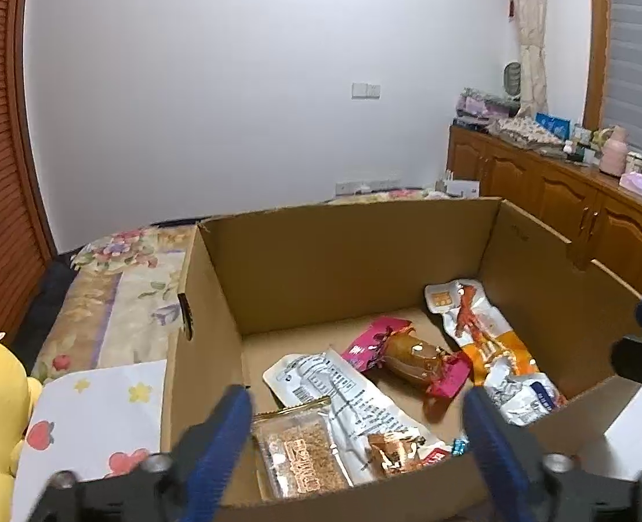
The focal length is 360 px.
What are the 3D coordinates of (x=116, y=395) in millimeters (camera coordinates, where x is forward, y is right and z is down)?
(268, -189, 115)

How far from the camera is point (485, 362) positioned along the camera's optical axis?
274 millimetres

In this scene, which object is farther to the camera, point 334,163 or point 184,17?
point 334,163

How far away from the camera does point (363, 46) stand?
169.1 cm

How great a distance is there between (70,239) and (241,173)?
3.671ft

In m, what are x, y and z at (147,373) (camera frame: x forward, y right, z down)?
(0.293, -0.164, 0.100)

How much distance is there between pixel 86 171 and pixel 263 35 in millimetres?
1170

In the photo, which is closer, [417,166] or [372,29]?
[372,29]

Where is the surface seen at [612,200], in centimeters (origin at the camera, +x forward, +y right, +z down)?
(101.4, 109.2, -27.0)

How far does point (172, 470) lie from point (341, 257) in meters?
0.265

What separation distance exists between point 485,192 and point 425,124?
1.849ft

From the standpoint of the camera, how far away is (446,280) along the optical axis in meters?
0.360

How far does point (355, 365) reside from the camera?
27.8cm

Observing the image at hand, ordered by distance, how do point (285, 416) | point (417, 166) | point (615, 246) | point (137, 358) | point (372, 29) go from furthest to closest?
point (417, 166)
point (372, 29)
point (615, 246)
point (137, 358)
point (285, 416)

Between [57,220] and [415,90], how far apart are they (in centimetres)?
222.0

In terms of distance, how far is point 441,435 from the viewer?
229 mm

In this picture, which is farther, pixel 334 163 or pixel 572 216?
pixel 334 163

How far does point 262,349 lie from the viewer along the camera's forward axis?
1.048 ft

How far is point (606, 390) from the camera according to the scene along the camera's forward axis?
125 millimetres

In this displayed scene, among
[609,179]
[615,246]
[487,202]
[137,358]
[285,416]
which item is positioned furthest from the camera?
[609,179]

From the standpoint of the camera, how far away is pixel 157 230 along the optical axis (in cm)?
115.3

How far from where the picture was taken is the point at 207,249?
0.287 m

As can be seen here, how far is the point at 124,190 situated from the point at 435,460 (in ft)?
6.568
